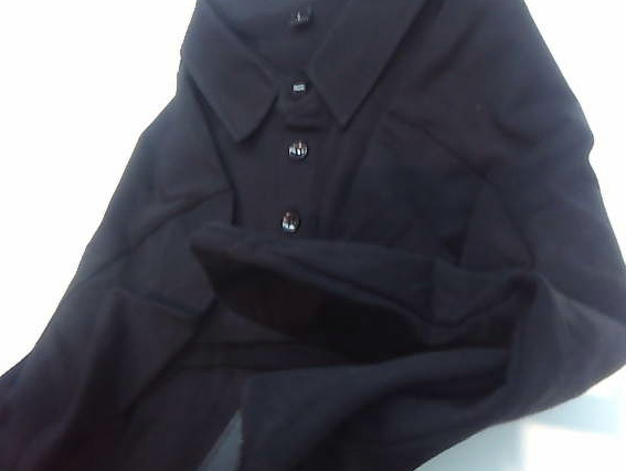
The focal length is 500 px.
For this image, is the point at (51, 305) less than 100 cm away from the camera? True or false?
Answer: True
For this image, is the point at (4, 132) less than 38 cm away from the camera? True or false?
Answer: False
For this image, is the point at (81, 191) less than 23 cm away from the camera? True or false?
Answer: False
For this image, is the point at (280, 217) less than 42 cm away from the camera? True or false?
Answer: True
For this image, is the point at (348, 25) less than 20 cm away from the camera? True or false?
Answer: False
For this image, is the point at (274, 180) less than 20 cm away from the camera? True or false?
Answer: False
